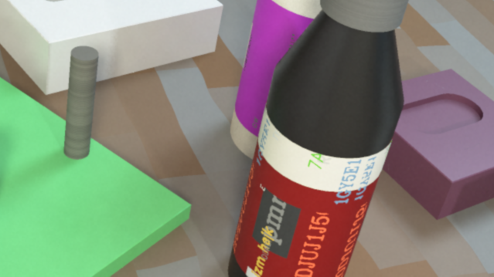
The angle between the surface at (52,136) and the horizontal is 0°.
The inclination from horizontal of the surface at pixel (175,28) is 90°.
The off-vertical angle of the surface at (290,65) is 22°.
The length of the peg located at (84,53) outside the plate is 57 millimeters.
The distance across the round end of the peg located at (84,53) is 12 millimeters.
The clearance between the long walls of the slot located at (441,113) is 28 millimeters.
